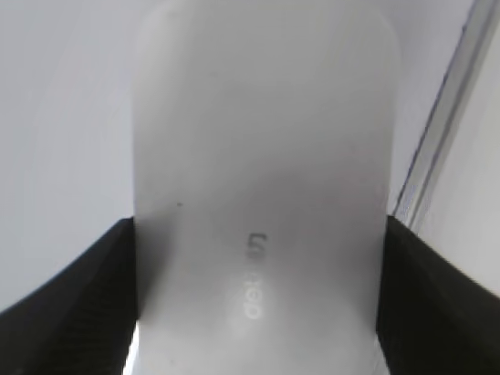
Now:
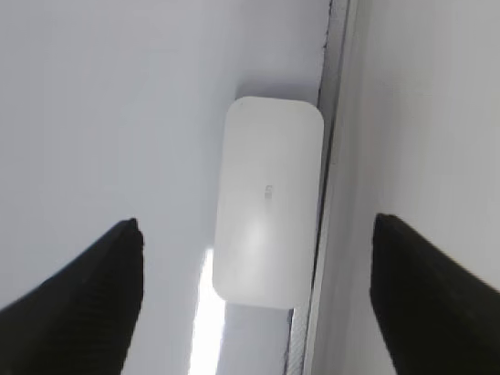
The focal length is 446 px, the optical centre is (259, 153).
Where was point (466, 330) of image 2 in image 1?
on the gripper
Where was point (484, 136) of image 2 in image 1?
out of view
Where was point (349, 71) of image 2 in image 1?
[463, 65]
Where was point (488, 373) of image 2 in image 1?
on the gripper
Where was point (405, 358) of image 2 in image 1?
on the gripper
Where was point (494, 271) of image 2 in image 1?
out of view
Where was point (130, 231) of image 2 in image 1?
on the gripper
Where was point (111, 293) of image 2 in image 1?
on the gripper
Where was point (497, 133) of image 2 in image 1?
out of view
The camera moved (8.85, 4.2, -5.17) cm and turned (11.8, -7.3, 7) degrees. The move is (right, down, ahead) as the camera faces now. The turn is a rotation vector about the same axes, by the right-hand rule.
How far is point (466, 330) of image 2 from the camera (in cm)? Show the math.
Match in image 1: it moves with the camera, so can't triangulate
Depth: about 7.2 cm
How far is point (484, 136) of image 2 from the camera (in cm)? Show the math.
Match in image 1: out of view, so can't triangulate
Depth: about 30.6 cm
